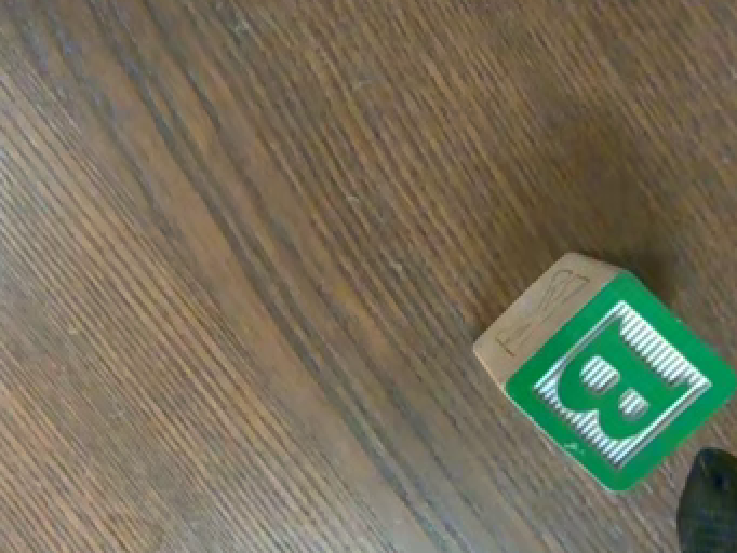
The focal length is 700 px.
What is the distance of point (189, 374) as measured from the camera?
0.620 feet

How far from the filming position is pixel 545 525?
0.199m

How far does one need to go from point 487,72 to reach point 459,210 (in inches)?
1.39

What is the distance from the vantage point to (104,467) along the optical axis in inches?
7.58

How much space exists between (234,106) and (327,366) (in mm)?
73

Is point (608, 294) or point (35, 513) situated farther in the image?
point (35, 513)

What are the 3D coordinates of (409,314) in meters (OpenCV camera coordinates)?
(0.010, 0.010, 0.189)

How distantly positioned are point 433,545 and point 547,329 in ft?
0.241

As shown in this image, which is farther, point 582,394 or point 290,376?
point 290,376

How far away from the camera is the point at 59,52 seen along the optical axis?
6.86 inches

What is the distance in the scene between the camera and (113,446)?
0.628ft

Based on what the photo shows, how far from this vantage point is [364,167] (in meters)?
0.182

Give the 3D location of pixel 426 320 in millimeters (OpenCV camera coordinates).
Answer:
(15, 12, 189)

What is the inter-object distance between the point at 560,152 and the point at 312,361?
0.276 ft

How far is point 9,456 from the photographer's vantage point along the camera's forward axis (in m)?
0.191

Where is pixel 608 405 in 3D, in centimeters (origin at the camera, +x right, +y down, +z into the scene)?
(5.3, 2.9, 16.5)

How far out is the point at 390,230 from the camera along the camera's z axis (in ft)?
0.607

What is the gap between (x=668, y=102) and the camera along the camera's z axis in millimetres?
183

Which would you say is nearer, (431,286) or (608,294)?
(608,294)

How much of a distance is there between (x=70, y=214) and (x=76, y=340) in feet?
0.113

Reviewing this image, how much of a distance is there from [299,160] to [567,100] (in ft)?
0.227
